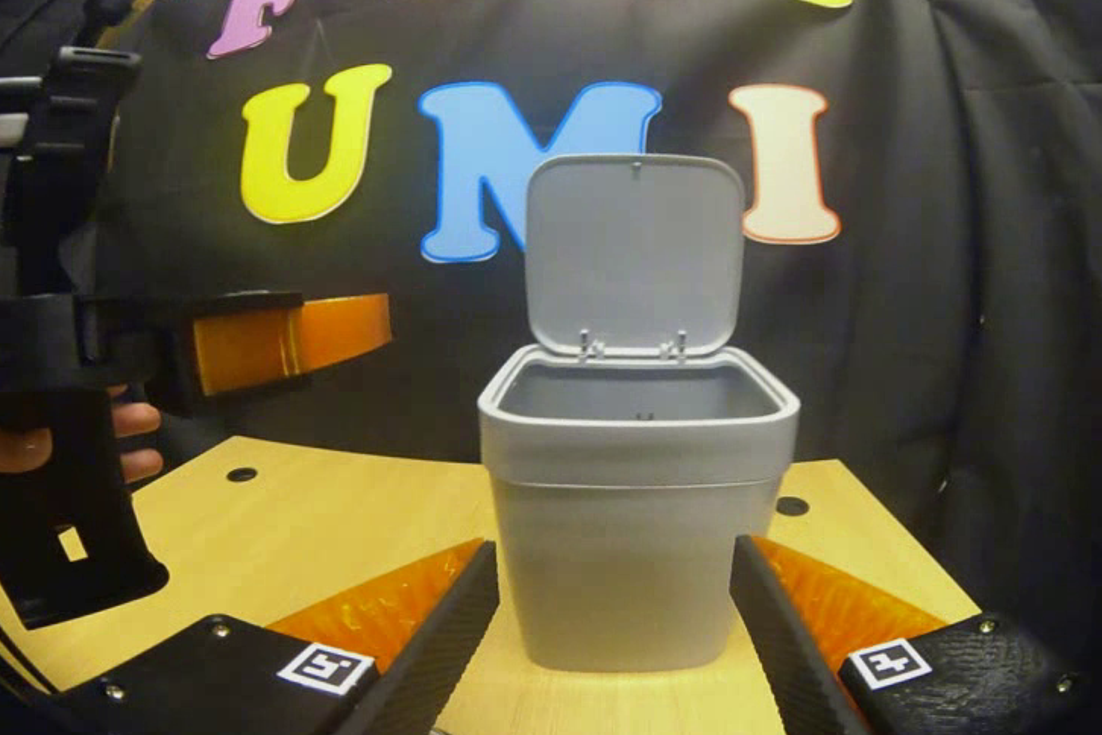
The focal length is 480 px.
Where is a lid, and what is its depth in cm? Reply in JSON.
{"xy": [633, 260], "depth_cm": 42.5}
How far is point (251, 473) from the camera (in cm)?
58.2
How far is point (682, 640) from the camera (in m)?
0.321
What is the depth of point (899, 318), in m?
0.713
